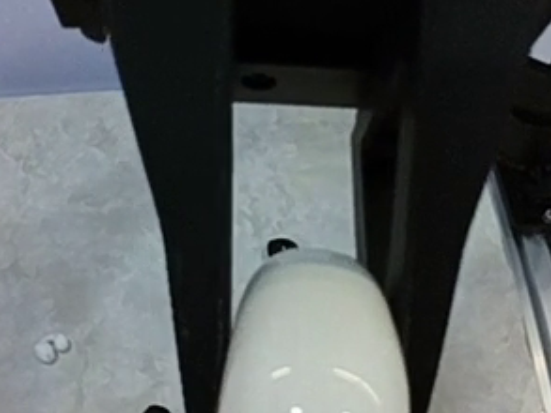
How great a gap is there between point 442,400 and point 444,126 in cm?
38.9

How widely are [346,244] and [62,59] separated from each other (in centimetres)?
47.8

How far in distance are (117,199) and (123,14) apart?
541 mm

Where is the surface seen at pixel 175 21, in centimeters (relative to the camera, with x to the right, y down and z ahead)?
(-1.3, -2.5, 8.3)

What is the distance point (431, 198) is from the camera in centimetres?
8.9

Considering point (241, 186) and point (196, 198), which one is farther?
point (241, 186)

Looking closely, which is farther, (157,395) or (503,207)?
(503,207)

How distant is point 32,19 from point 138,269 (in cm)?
41.0

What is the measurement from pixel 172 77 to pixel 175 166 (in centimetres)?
1.2

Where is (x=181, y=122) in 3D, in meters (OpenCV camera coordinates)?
(-0.013, -0.011, 0.086)

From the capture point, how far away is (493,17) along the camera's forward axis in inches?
3.32

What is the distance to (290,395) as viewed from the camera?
0.222ft

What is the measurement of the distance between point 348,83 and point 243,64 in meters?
0.022

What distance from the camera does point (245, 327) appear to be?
8.0cm

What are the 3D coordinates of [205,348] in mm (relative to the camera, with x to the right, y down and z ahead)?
(-10, 21, 91)

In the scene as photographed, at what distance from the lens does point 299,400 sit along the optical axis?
67 mm

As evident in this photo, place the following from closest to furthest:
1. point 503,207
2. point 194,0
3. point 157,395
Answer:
point 194,0
point 157,395
point 503,207

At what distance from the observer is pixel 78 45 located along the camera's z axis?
780mm

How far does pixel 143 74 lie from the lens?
84mm

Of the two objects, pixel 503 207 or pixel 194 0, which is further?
pixel 503 207

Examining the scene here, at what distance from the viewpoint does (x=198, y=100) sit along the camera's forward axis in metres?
0.085

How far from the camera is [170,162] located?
0.087 m

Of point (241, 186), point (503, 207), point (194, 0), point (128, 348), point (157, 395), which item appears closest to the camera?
point (194, 0)
